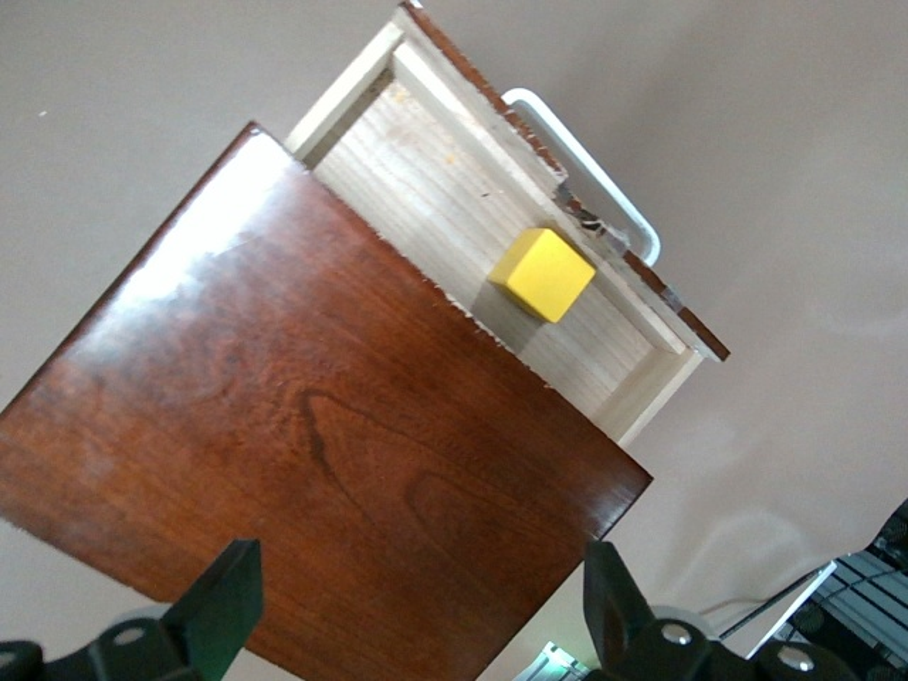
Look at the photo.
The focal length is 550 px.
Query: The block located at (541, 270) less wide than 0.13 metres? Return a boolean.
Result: True
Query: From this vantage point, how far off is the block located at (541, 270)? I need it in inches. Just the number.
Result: 15.0
